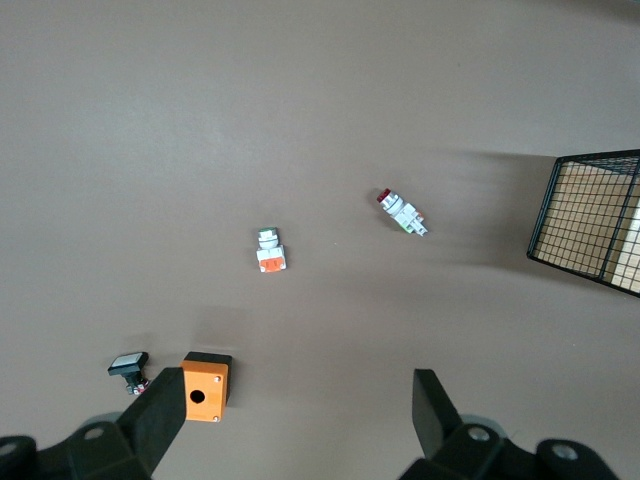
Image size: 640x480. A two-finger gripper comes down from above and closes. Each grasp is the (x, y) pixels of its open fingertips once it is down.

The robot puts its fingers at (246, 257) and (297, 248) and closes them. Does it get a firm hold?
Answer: Yes

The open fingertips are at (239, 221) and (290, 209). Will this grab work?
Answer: No

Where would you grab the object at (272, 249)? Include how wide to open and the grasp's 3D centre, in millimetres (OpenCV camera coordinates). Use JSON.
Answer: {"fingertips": [[252, 253], [289, 244]], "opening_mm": 56, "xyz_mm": [-78, 7, 584]}

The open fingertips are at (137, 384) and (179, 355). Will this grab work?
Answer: No

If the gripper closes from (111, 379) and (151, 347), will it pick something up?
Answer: Yes

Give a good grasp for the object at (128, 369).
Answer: [[111, 355], [148, 385]]

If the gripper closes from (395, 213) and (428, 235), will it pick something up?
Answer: No

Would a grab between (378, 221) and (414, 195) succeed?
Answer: Yes

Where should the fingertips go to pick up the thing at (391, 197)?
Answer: [[388, 225], [411, 199]]

